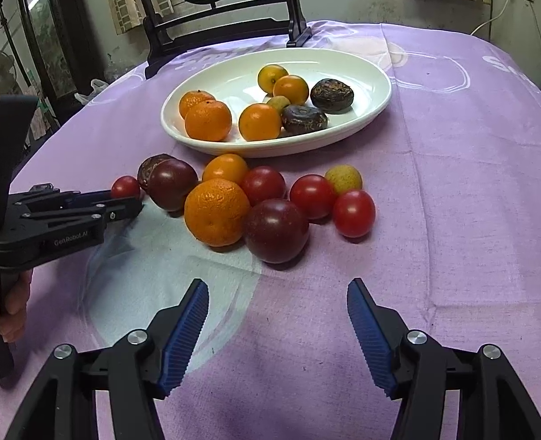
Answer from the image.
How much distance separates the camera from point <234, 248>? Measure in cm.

Looks like 18.2 cm.

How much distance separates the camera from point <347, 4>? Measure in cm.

Looks like 79.1 cm.

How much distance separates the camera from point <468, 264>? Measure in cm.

Looks like 13.5 cm.

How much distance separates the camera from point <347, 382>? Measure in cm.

Looks like 11.4 cm.

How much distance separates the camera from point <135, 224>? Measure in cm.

Looks like 21.7 cm.

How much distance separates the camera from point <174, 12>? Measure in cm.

Looks like 96.9 cm.

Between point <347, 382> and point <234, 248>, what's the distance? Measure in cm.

Just about 11.0 cm.

